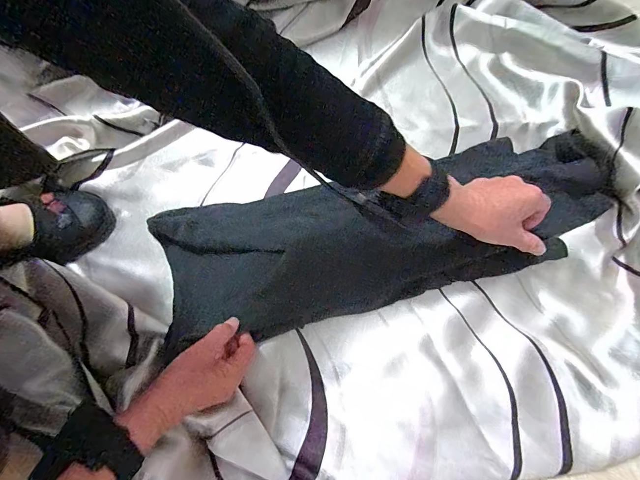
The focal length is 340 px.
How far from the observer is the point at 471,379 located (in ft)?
1.33

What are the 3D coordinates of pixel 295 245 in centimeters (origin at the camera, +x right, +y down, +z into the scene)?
(-3.3, 0.8, 45.4)

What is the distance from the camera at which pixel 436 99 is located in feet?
1.76

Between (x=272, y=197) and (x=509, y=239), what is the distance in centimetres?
30.7

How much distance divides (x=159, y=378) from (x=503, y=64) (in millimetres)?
642

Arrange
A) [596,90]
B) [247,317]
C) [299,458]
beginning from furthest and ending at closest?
[596,90]
[247,317]
[299,458]

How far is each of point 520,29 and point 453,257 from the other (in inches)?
14.47

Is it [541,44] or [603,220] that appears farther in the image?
[541,44]

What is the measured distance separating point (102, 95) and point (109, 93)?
0.01 metres

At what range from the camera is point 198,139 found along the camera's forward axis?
51.9 cm

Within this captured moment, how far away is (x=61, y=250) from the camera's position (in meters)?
0.47

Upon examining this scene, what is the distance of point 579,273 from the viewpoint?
0.44 metres

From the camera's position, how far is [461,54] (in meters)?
0.56

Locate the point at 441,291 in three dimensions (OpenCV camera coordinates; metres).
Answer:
(0.159, 0.068, 0.445)

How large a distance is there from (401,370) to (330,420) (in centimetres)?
10.4

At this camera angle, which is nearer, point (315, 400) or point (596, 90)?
point (315, 400)

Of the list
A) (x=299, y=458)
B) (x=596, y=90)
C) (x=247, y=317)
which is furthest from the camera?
(x=596, y=90)

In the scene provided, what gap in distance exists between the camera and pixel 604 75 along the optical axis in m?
0.49

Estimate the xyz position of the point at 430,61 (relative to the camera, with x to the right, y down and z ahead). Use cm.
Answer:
(18.1, -29.3, 55.8)

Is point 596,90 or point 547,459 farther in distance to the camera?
point 596,90

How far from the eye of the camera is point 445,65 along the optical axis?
0.55m

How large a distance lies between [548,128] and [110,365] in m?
0.67

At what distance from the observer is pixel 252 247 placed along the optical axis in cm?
46.0
